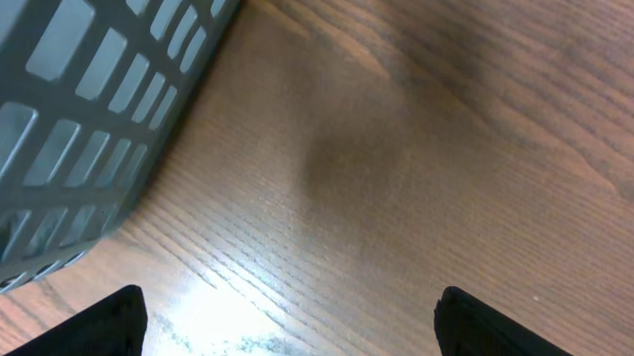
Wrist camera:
- finger alignment to the basket at pixel (57, 114): 7.6cm left, then 4.1cm up.
- distance camera to the basket at pixel (57, 114): 11.7cm.
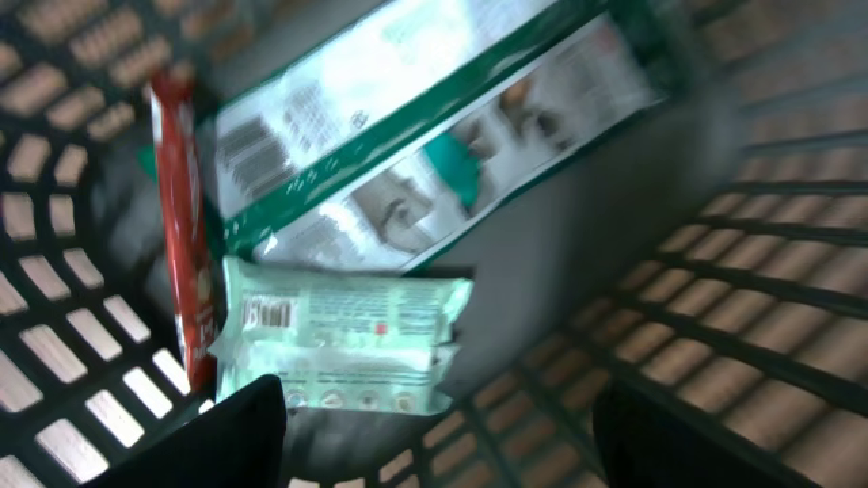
- distance camera to the large green-and-white package: 26.0cm.
